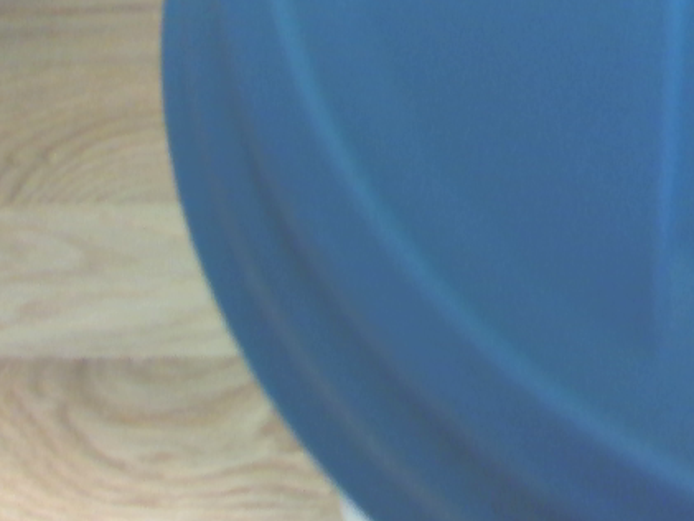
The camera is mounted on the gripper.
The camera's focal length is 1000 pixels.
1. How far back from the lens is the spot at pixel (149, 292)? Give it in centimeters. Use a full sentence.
The z-distance from the camera to the spot at pixel (149, 292) is 30.4 cm.
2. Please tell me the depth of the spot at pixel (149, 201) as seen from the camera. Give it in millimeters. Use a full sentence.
The spot at pixel (149, 201) appears at a camera distance of 316 mm.
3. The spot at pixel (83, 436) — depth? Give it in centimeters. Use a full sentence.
Measured from the camera, the spot at pixel (83, 436) is 28.7 cm away.
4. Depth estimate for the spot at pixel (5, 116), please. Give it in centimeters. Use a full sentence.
The distance from the camera to the spot at pixel (5, 116) is 32.8 cm.
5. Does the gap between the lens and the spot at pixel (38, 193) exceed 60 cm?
no
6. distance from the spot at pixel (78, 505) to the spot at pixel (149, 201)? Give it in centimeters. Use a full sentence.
Measured in 3D, the distance from the spot at pixel (78, 505) to the spot at pixel (149, 201) is 9.5 cm.
